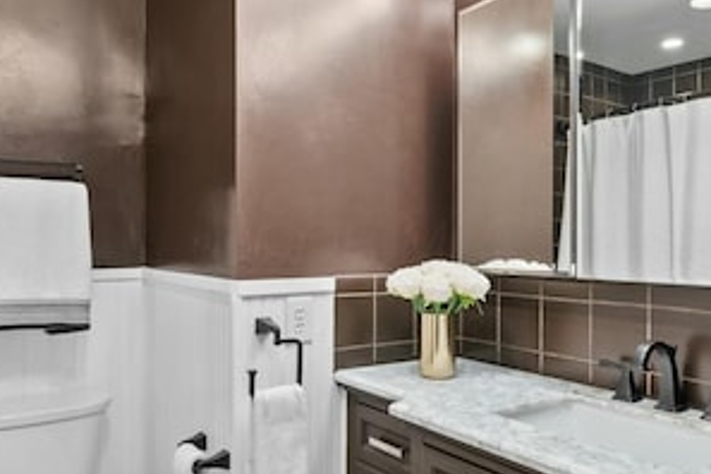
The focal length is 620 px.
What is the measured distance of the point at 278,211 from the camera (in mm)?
1762

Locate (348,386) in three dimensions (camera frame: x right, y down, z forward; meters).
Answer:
(-0.02, 0.44, 1.80)

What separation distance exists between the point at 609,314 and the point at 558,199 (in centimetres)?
36

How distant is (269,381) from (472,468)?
63cm

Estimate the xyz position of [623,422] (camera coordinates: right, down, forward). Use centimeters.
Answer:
(66, 46, 150)

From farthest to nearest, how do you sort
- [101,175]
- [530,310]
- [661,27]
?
1. [101,175]
2. [530,310]
3. [661,27]

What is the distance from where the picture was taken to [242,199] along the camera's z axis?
5.58ft

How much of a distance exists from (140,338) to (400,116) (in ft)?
4.23

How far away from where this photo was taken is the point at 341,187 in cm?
190

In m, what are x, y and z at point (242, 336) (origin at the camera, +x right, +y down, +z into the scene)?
(-0.30, 0.27, 1.68)

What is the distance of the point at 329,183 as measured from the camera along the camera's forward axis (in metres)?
1.87

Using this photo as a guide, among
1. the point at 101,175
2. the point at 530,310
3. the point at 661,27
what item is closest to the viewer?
the point at 661,27

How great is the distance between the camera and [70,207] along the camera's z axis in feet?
6.81

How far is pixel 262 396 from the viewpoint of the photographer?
1.63m

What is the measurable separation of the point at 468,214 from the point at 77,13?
63.0 inches

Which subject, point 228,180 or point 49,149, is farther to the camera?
point 49,149

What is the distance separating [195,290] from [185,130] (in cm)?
54

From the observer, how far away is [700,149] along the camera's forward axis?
1.47m

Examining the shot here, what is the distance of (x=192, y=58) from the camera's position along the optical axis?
1.99m

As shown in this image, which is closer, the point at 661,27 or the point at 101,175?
the point at 661,27

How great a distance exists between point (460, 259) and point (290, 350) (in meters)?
0.69

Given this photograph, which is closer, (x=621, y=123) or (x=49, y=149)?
(x=621, y=123)

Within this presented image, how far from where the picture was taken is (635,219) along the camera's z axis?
1.60 meters
